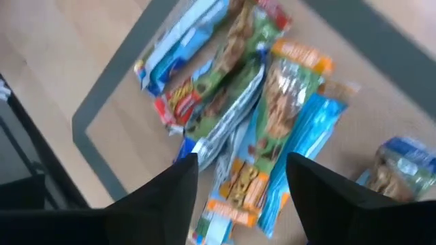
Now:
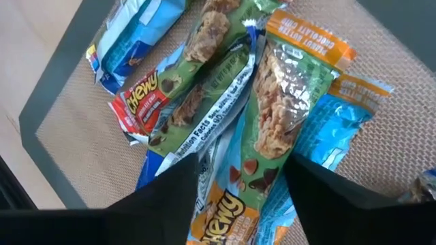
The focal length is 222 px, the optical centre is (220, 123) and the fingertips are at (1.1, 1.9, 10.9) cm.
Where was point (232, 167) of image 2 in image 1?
[249, 145]
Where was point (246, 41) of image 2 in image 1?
[258, 57]
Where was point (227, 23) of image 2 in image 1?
[244, 45]
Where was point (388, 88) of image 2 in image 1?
[357, 88]
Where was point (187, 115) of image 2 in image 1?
[216, 108]
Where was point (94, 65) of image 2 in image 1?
[140, 76]
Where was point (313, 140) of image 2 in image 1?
[307, 125]
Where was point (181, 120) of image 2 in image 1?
[212, 112]
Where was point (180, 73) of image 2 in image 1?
[210, 79]
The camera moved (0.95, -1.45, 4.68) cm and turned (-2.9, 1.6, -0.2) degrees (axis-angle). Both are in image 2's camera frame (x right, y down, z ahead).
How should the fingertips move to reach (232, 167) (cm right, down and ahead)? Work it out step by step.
In image 1: (249, 145)
Lens distortion: small
With the camera's turn undone = (249, 145) rotated by (2.9, -1.6, 0.2) degrees = (243, 134)
Disparity in y = 134 − 167 = -33 px
Pixels from centre = 134 − 123 = 11 px
Depth = (focal length × move down − pixels from centre × move ahead) / disparity = (222 × (-1.45) − 11 × 4.68) / (-33) = (-321.9 − 51.48) / (-33) = -373.38 / (-33) = 11.3 cm
Right of the camera = (x − centre x) × depth / focal length = (232 − 220) × 11.3 / 222 = 0.6 cm
Down from the camera = (y − centre y) × depth / focal length = (167 − 123) × 11.3 / 222 = 2.2 cm
Offset = (right, down, depth) − fingertips = (0.6, 2.2, 11.3) − (1.1, 1.9, 10.9) = (-0.5, 0.3, 0.4) cm
If I closed now, would that point be between the fingertips? yes
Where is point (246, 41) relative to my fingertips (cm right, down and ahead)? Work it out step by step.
In image 1: (258, 57)
Lens distortion: small
With the camera's turn undone = (258, 57) rotated by (2.9, -1.6, 0.2) degrees = (252, 45)
Disparity in x = 252 − 246 = 6 px, too small to triangulate
Estimated depth ≈ 10.2 cm
Right of the camera = (x − centre x) × depth / focal length = (246 − 220) × 10.2 / 222 = 1.2 cm
Down from the camera = (y − centre y) × depth / focal length = (41 − 123) × 10.2 / 222 = -3.8 cm
Offset = (right, down, depth) − fingertips = (1.2, -3.8, 10.2) − (1.1, 1.9, 10.9) = (0.1, -5.7, -0.7) cm
If I closed now, would that point be between the fingertips? no
